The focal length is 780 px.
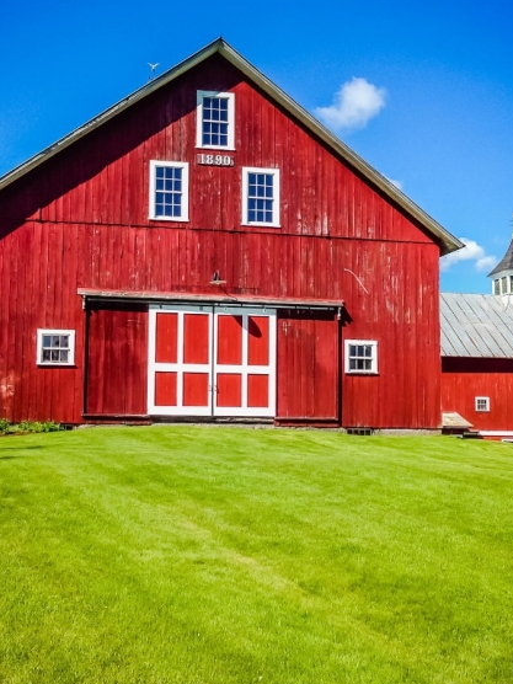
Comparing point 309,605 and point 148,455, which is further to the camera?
point 148,455

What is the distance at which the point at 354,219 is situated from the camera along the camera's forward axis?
71.2 ft

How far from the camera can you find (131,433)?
1859 cm

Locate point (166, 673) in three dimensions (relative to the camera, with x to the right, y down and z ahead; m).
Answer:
(-0.67, 2.46, 5.88)

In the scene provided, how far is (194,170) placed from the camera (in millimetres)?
20902

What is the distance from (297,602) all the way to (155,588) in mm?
1330

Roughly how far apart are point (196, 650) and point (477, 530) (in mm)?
4723

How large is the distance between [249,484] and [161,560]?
3.98 metres

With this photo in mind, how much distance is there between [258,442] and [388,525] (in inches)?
303

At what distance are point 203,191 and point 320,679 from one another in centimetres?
1655

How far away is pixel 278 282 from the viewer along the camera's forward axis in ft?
69.5

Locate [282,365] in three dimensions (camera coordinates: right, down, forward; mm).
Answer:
(696, 636, 20995)

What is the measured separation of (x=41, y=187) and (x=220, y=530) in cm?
1347

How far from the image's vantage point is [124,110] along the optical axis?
20.5 metres

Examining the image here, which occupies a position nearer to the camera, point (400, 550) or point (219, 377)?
point (400, 550)

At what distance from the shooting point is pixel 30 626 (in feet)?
21.4

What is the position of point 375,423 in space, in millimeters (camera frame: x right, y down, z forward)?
(3288, 2241, 21524)

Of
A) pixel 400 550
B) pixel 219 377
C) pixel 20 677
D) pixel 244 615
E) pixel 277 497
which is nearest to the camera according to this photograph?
pixel 20 677

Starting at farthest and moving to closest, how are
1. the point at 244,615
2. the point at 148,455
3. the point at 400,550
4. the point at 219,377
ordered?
the point at 219,377
the point at 148,455
the point at 400,550
the point at 244,615

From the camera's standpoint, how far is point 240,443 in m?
16.9

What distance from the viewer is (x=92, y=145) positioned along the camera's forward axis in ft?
67.0

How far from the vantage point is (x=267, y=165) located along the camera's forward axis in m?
21.4

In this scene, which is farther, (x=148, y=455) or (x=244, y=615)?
(x=148, y=455)
